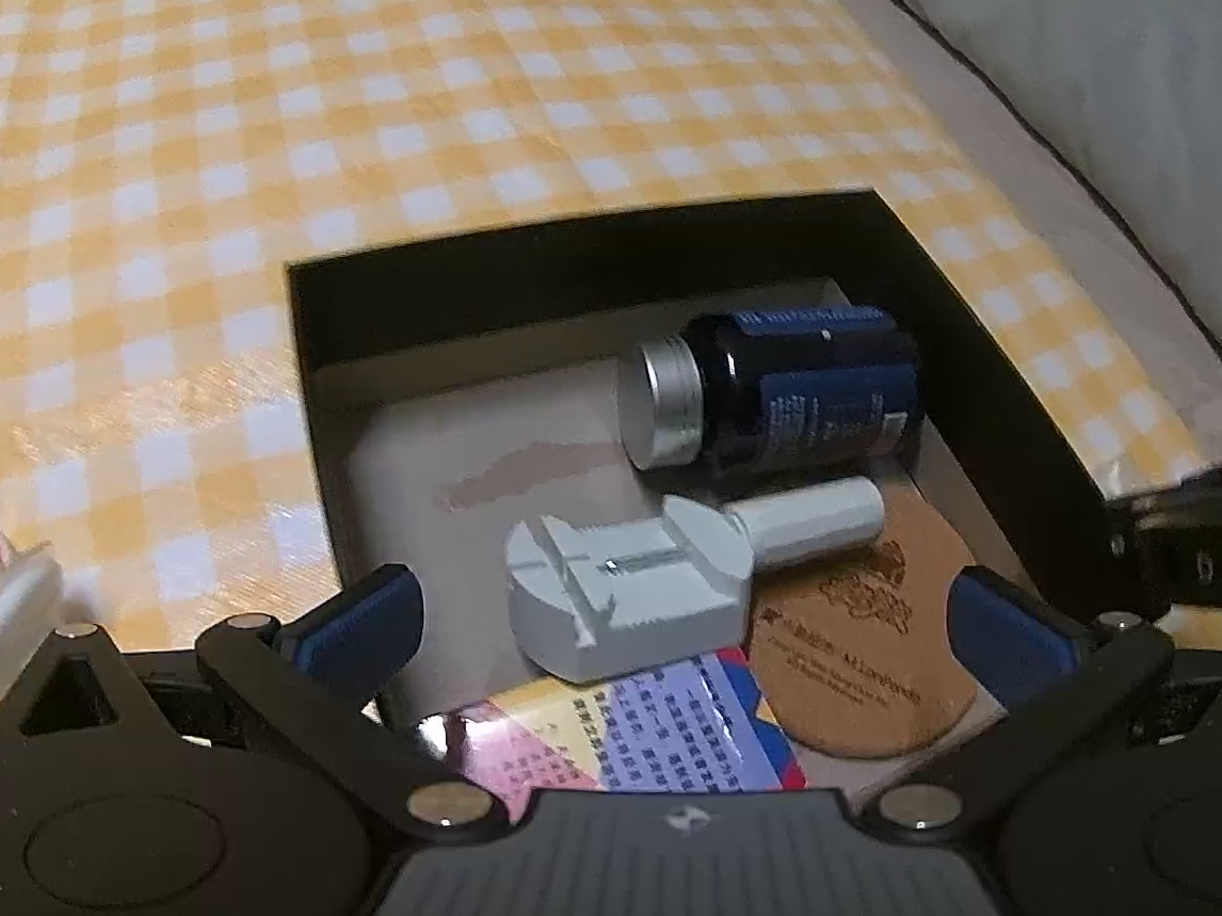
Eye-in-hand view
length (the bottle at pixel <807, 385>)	9cm.
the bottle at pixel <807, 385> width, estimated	5cm.
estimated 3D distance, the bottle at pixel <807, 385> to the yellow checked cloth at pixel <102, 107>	33cm.
